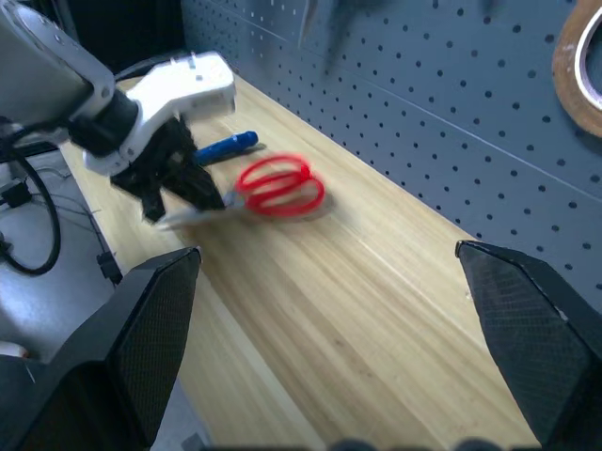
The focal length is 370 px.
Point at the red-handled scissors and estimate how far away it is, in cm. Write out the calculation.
Pixel: (285, 182)
Opposite edges: (234, 186), (324, 186)
Apparent size = 324 - 234 = 90 px
Actual size ≈ 9.6 cm
Depth = focal length · actual size / apparent size = 370 · 9.6 / 90 = 39.5 cm
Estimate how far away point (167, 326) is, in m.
0.081
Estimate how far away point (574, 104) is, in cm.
24.3
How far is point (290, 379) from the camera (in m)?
0.252
